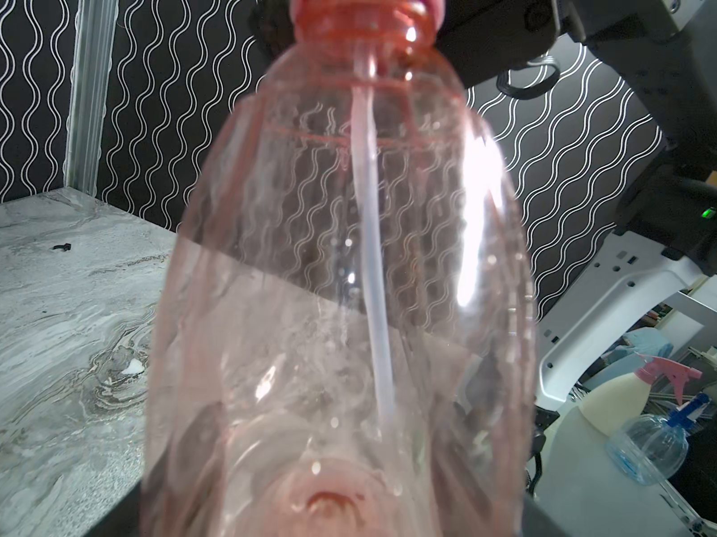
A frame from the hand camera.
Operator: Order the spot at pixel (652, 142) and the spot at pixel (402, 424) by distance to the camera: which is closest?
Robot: The spot at pixel (402, 424)
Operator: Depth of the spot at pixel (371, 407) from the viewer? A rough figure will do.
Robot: 82 millimeters
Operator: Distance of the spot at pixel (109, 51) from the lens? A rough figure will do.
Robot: 453 millimeters
